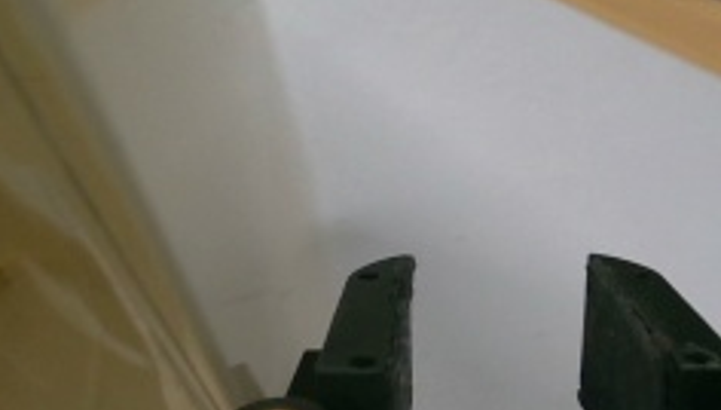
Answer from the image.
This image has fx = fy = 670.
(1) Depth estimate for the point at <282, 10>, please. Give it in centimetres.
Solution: I'd say 42.1 cm.
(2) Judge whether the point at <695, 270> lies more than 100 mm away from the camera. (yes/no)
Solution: Yes.
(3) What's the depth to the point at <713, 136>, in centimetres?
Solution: 28.6 cm or so.
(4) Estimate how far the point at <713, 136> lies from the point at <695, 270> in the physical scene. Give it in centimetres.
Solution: It comes to 8.6 cm.
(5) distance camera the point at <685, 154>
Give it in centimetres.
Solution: Somewhere near 28.0 cm.
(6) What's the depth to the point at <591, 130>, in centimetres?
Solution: About 30.1 cm from the camera.
